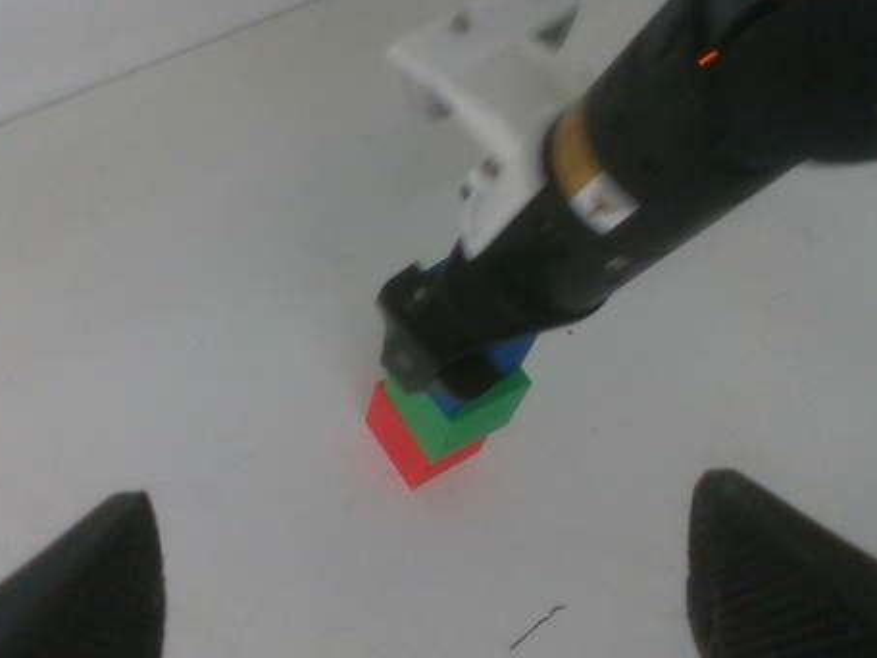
(1) How far forward of the tool tip is the green cube, along the tool axis? (in inches)
Solution: 11 in.
(2) pointing line of jaws within 2 in of the green cube
(Y/N)
Solution: N.
